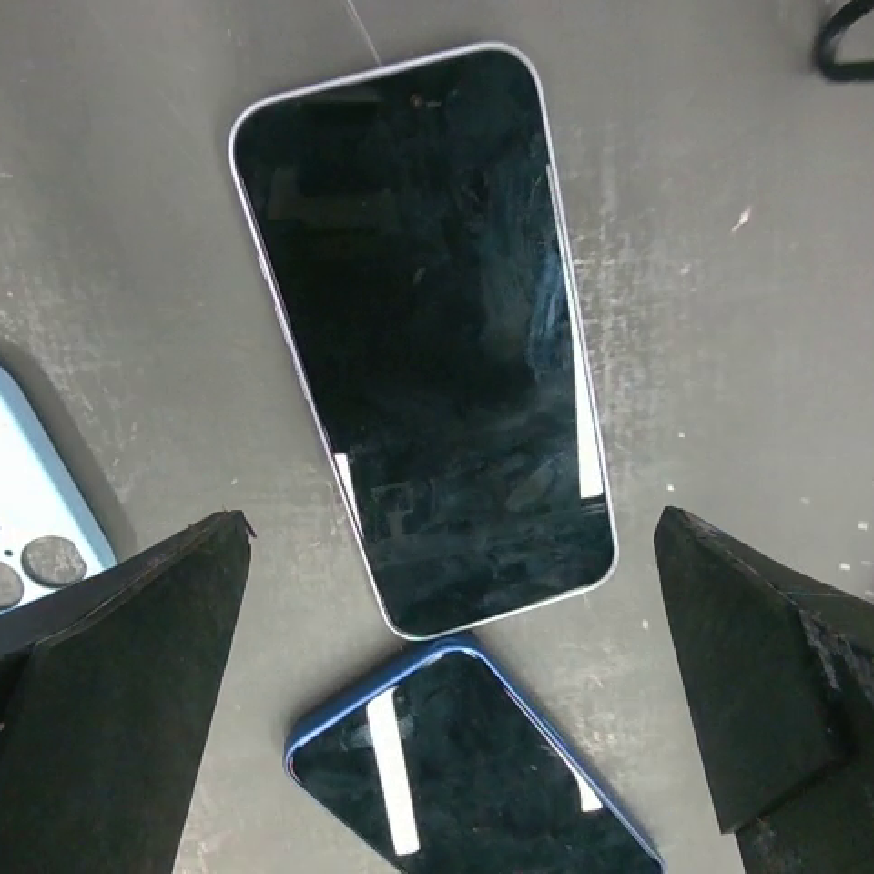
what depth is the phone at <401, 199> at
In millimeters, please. about 166 mm
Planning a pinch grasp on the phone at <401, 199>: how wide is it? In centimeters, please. about 7 cm
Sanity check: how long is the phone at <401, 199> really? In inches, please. about 6 in
